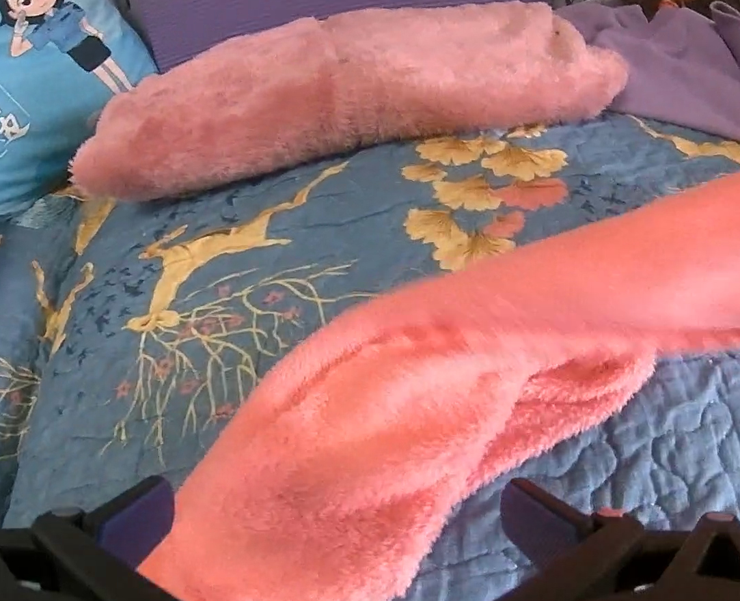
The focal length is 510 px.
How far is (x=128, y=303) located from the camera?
1.054 ft

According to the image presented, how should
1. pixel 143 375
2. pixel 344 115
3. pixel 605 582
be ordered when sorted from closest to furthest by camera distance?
pixel 605 582 → pixel 143 375 → pixel 344 115

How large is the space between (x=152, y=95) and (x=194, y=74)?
0.043 meters

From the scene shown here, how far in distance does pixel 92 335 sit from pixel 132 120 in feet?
0.552

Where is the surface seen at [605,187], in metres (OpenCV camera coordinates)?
(0.163, -0.082, 0.322)

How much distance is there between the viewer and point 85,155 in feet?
1.086

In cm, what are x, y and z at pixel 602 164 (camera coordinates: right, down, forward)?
(17.3, -10.5, 34.2)

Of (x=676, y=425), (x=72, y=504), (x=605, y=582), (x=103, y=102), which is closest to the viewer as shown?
(x=605, y=582)

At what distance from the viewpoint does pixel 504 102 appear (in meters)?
0.353

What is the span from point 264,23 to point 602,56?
38.0 centimetres

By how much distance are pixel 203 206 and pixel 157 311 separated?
10.3 cm

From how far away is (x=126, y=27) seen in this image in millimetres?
511

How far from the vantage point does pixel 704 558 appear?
0.225ft

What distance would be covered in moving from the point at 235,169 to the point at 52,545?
0.320 metres

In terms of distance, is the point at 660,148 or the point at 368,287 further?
the point at 660,148

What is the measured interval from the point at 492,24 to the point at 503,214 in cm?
22.0

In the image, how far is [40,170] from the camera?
467 mm

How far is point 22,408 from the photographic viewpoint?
339 mm

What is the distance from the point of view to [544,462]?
0.655ft

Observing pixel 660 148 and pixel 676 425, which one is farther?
pixel 660 148

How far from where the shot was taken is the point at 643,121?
0.383 m

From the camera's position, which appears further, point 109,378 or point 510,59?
point 510,59

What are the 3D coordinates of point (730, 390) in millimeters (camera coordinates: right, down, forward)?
(183, 39, 206)
